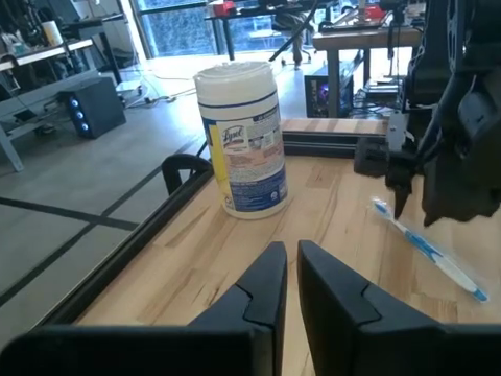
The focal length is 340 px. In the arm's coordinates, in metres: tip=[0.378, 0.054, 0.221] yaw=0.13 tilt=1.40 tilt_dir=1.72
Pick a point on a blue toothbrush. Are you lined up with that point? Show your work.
Blue toothbrush: pixel (428, 249)
Where the gripper would land if it went straight down: below the picture
Offset right in the picture ≈ 0.163 m
Offset up in the picture ≈ 0.231 m
Picture right, in the arm's axes = (cos(yaw), sin(yaw)) = (cos(0.13), sin(0.13)) = (0.992, 0.130)
Picture up, in the arm's axes = (-sin(yaw), cos(yaw)) = (-0.130, 0.992)
Move = offset right × picture right + offset up × picture up = 0.163 × (0.992, 0.130) + 0.231 × (-0.130, 0.992) = (0.132, 0.250) m
Target = tip + move = (0.378, 0.054) + (0.132, 0.250) = (0.510, 0.304) m
Length of the move = √(0.132² + 0.250²) = 0.283 m
Lined up (within 0.02 m)? 0.283 ≥ 0.02, so no
